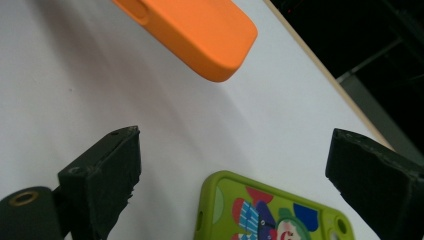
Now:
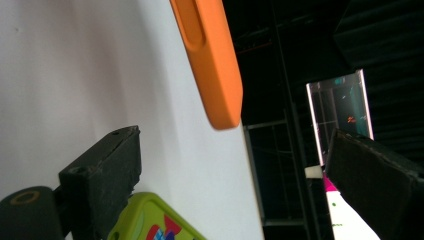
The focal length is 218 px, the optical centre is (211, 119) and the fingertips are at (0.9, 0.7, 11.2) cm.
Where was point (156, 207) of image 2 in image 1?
[233, 182]
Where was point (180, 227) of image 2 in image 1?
[271, 195]
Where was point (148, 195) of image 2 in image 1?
[219, 173]
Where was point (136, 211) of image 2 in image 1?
[211, 189]
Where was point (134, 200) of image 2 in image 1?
[206, 181]
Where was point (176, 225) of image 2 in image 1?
[265, 194]
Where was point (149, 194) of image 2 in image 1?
[220, 172]
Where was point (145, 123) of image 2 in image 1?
[198, 114]
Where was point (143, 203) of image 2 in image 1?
[216, 181]
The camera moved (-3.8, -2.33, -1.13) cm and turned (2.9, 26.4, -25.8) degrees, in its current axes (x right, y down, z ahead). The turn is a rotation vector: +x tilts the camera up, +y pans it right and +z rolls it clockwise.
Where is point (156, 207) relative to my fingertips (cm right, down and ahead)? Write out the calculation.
In image 1: (233, 182)
Lens distortion: small
With the camera's turn undone = (233, 182) rotated by (-2.9, -26.4, 25.8) degrees = (95, 180)
Disparity in x = 95 − 156 = -61 px
Pixels from centre = 95 − 211 = -116 px
Depth = (focal length × move right − pixels from centre × move ahead) / disparity = (218 × (-3.8) − (-116) × (-1.13)) / (-61) = (-828.4 − 131.08) / (-61) = -959.48 / (-61) = 15.7 cm
Right of the camera = (x − centre x) × depth / focal length = (156 − 211) × 15.7 / 218 = -4.0 cm
Down from the camera = (y − centre y) × depth / focal length = (207 − 119) × 15.7 / 218 = 6.3 cm
From the fingertips = (right, down, depth) − fingertips = (-4.0, 6.3, 15.7) − (0.9, 0.7, 11.2) = (-4.9, 5.6, 4.5) cm
If I closed now, would that point be between the fingertips? no
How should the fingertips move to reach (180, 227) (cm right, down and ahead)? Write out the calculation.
In image 1: (271, 195)
Lens distortion: small
With the camera's turn undone = (271, 195) rotated by (-2.9, -26.4, 25.8) degrees = (129, 205)
Disparity in x = 129 − 180 = -51 px
Pixels from centre = 129 − 211 = -82 px
Depth = (focal length × move right − pixels from centre × move ahead) / disparity = (218 × (-3.8) − (-82) × (-1.13)) / (-51) = (-828.4 − 92.66) / (-51) = -921.06 / (-51) = 18.1 cm
Right of the camera = (x − centre x) × depth / focal length = (180 − 211) × 18.1 / 218 = -2.6 cm
Down from the camera = (y − centre y) × depth / focal length = (227 − 119) × 18.1 / 218 = 9.0 cm
From the fingertips = (right, down, depth) − fingertips = (-2.6, 9.0, 18.1) − (0.9, 0.7, 11.2) = (-3.5, 8.3, 6.9) cm
If I closed now, would that point be between the fingertips? no
